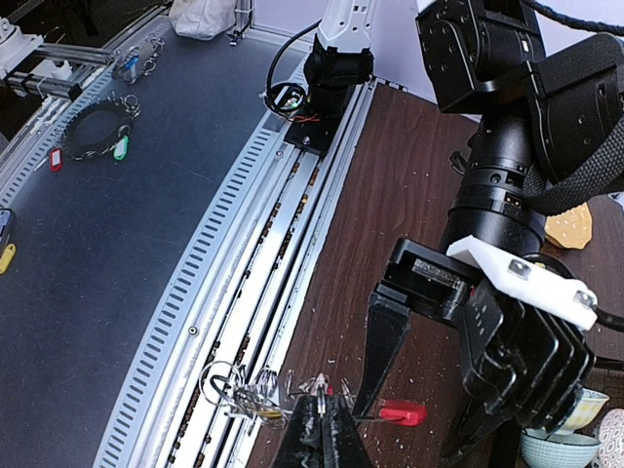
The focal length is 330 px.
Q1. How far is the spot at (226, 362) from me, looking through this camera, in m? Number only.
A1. 0.342

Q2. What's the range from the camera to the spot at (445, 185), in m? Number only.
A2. 0.503

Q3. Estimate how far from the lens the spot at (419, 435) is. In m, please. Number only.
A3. 0.330

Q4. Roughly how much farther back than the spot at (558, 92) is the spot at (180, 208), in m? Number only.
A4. 0.297

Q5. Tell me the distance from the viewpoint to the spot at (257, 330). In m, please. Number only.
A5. 0.365

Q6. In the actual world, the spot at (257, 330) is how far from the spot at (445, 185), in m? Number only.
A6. 0.359

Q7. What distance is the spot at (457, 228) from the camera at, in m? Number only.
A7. 0.163

